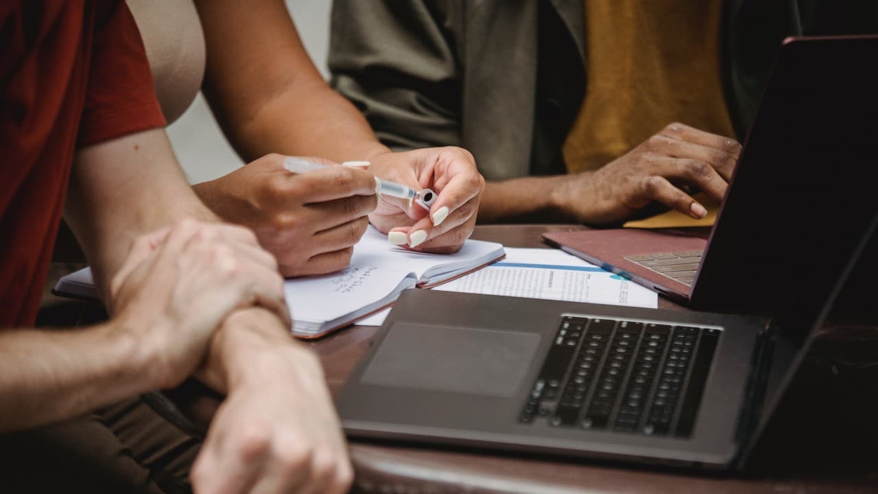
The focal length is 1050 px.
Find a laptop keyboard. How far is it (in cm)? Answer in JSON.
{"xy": [623, 376], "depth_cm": 72.9}
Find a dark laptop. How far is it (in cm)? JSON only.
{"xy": [582, 376], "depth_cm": 73.1}
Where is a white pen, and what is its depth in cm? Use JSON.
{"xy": [378, 183], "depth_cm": 97.3}
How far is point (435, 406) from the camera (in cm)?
70.7
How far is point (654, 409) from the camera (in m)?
0.699
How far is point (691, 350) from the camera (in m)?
0.767
